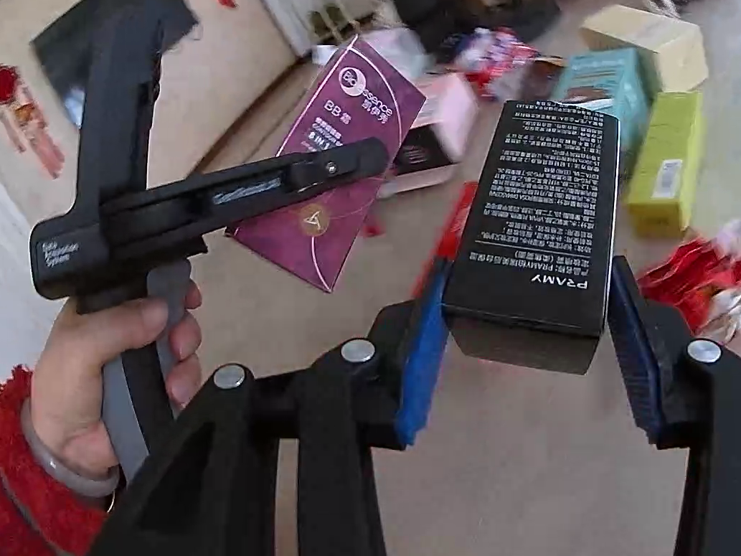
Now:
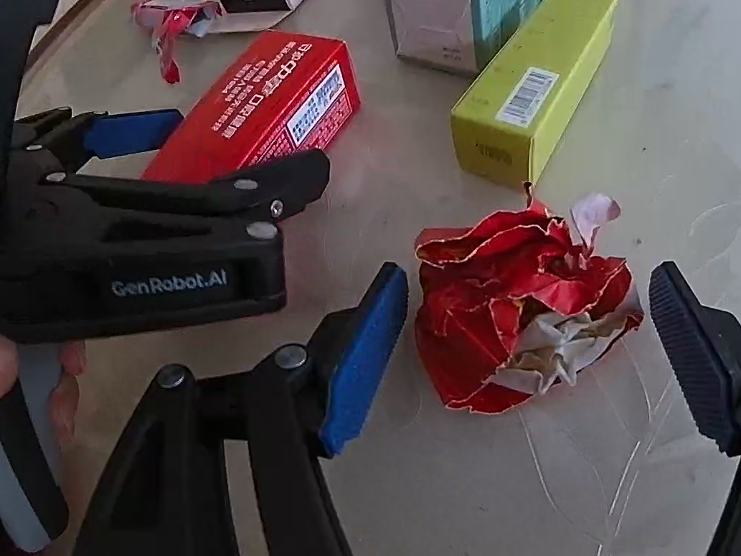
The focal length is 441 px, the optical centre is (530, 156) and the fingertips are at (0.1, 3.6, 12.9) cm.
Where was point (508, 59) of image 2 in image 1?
[647, 159]
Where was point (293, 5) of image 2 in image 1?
[457, 158]
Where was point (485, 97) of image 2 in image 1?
[642, 188]
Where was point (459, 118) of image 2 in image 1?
[631, 205]
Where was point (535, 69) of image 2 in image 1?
[667, 161]
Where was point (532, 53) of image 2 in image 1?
[660, 151]
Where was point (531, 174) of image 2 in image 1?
[683, 224]
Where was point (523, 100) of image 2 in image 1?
[666, 182]
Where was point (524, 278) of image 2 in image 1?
[701, 274]
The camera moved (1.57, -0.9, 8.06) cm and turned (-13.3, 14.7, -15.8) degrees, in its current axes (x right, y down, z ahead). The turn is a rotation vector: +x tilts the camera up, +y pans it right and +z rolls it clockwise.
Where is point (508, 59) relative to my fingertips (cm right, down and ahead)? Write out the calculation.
Same point in image 1: (647, 159)
Lens distortion: too large to triangulate
Estimated depth ~ 15.0 cm
Right of the camera = (x - centre x) * depth / focal length = (508 - 530) * 15.0 / 441 = -0.7 cm
Down from the camera = (y - centre y) * depth / focal length = (59 - 156) * 15.0 / 441 = -3.3 cm
From the fingertips = (right, down, depth) - fingertips = (-0.7, -3.3, 15.0) - (0.1, 3.6, 12.9) = (-0.8, -6.9, 2.1) cm
If I closed now, would that point be between the fingertips? no
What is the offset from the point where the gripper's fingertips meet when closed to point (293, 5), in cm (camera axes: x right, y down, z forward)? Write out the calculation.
Same point in image 1: (457, 158)
Lens distortion: too large to triangulate
Estimated depth ~ 22.7 cm
Right of the camera ~ -14.3 cm
Down from the camera ~ -9.1 cm
From the fingertips = (right, down, depth) - fingertips = (-14.3, -9.1, 22.7) - (0.1, 3.6, 12.9) = (-14.4, -12.7, 9.8) cm
If I closed now, would that point be between the fingertips? no
